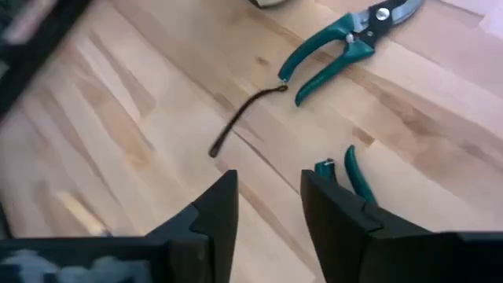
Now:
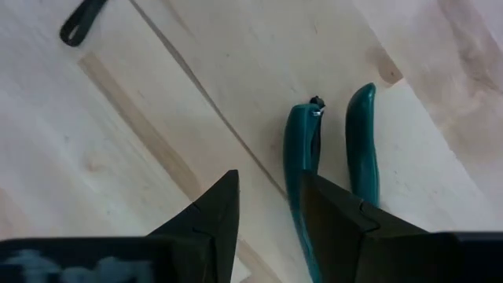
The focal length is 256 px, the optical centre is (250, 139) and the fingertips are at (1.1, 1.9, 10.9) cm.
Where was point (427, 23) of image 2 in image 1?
[378, 111]
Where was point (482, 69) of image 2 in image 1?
[420, 125]
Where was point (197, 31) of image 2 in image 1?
[266, 139]
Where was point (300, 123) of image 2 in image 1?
[319, 169]
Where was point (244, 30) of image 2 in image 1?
[288, 134]
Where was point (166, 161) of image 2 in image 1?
[255, 205]
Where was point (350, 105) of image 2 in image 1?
[344, 158]
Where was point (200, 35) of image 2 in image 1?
[268, 141]
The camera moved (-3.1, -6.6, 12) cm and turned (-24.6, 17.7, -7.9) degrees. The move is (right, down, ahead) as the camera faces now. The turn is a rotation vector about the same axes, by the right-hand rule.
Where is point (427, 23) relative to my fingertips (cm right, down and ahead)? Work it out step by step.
Same point in image 1: (378, 111)
Lens distortion: small
Corrected for the turn = (378, 111) rotated by (24.6, -17.7, 7.9) degrees = (310, 10)
Parallax in x = 310 − 427 = -117 px
Pixels from centre = 310 − 250 = 60 px
Depth = (focal length × move right − pixels from centre × move ahead) / parallax = (256 × (-3.1) − 60 × 12) / (-117) = (-793.6 − 720) / (-117) = -1513.6 / (-117) = 12.9 cm
Right of the camera ≈ 9.1 cm
Down from the camera ≈ -5.9 cm
From the fingertips = (right, down, depth) − fingertips = (9.1, -5.9, 12.9) − (1.1, 1.9, 10.9) = (8.0, -7.8, 2.0) cm
Would closing now pinch that exact spot? no
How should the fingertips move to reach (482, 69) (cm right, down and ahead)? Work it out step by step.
Same point in image 1: (420, 125)
Lens distortion: small
Corrected for the turn = (420, 125) rotated by (24.6, -17.7, 7.9) degrees = (340, 34)
Parallax in x = 340 − 482 = -142 px
Pixels from centre = 340 − 250 = 90 px
Depth = (focal length × move right − pixels from centre × move ahead) / parallax = (256 × (-3.1) − 90 × 12) / (-142) = (-793.6 − 1080) / (-142) = -1873.6 / (-142) = 13.2 cm
Right of the camera ≈ 12.2 cm
Down from the camera ≈ -3.7 cm
From the fingertips = (right, down, depth) − fingertips = (12.2, -3.7, 13.2) − (1.1, 1.9, 10.9) = (11.1, -5.6, 2.3) cm
Would closing now pinch that exact spot? no
